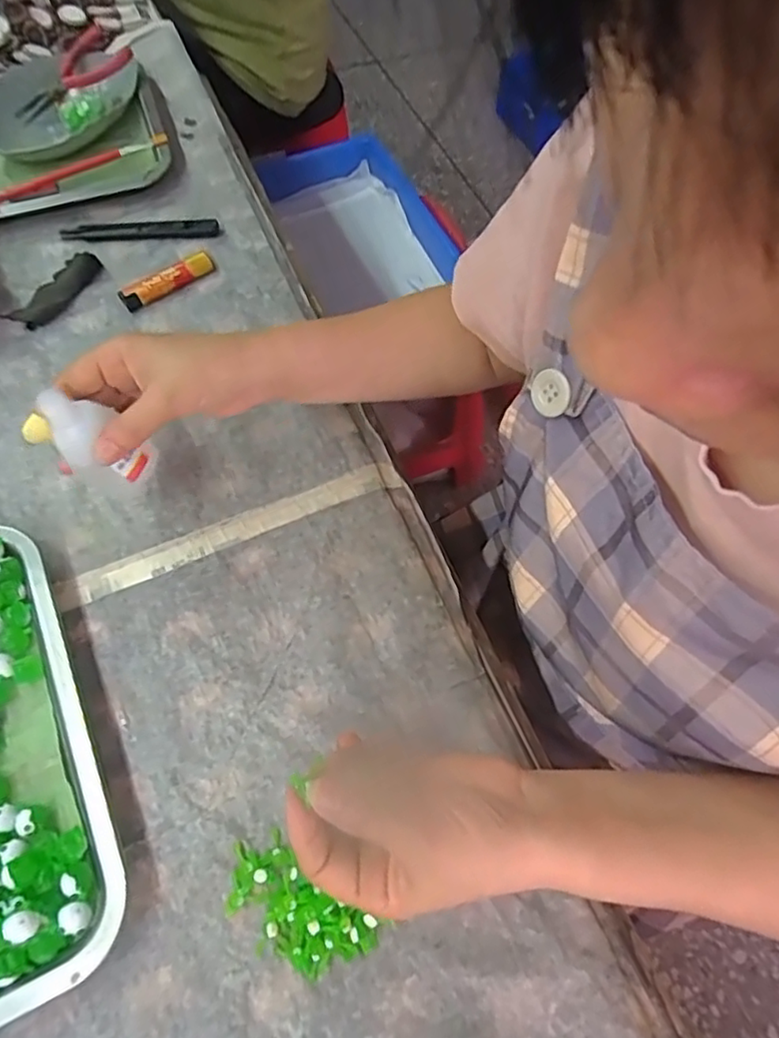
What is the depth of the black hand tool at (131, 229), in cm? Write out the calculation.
Edges: (59, 233), (220, 228)
True size across the line of sight: about 14.1 cm
Size in the image = sqrt((220 - 59)^2 + (233 - 228)^2) = 161 px
Focal length: about 620 px
Distance from the camera = focal length * true size / size in the image = 620 * 14.1 / 161 = 54.3 cm
